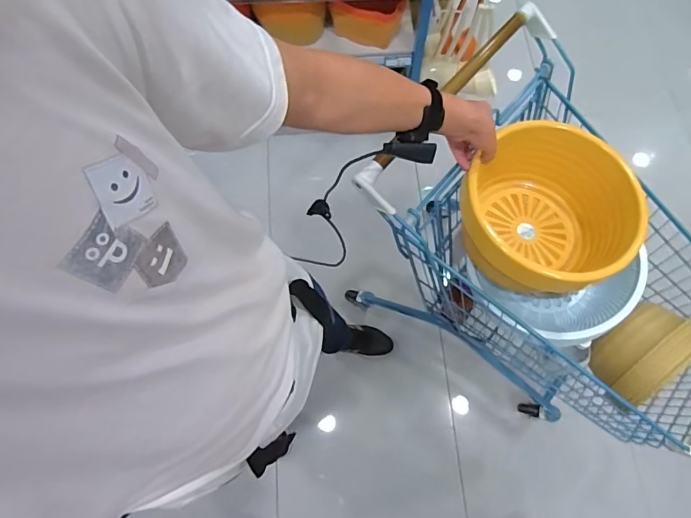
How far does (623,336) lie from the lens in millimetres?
884

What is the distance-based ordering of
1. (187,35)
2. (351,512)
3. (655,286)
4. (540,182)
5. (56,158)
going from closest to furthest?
1. (56,158)
2. (187,35)
3. (540,182)
4. (655,286)
5. (351,512)

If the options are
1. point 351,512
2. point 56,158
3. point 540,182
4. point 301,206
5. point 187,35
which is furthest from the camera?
point 301,206

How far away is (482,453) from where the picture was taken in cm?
140.3

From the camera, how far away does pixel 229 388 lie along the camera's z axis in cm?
38.3

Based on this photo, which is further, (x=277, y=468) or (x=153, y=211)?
(x=277, y=468)

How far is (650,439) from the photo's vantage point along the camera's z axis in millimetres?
836

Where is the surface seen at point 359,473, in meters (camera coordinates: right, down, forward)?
(0.048, 0.682, 1.382)

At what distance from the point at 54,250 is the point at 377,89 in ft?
1.233

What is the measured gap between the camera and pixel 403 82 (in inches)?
20.56

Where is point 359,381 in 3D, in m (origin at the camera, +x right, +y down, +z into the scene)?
(0.051, 0.415, 1.477)

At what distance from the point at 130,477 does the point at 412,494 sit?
1199 millimetres

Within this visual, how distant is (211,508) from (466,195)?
124.3 centimetres

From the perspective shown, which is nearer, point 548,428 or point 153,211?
point 153,211

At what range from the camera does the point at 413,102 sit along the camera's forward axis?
1.752ft

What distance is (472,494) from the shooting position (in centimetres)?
135.7

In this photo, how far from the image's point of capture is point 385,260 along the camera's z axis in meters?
1.535

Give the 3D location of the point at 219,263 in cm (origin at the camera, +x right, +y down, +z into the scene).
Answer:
(-10.2, 0.4, 36.6)

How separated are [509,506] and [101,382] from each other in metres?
1.426

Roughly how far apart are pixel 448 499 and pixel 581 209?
39.14 inches

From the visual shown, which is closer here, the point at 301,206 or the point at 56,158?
the point at 56,158

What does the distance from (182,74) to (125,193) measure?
0.296ft

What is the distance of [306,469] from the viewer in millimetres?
1401
